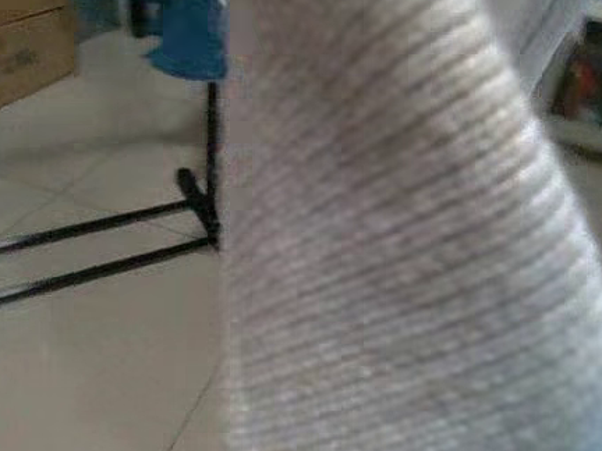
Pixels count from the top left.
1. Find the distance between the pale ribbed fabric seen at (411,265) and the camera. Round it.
Approx. 8 cm
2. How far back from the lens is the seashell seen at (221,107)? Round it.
Not found
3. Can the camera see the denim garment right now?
No
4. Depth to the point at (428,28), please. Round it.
Approx. 7 cm
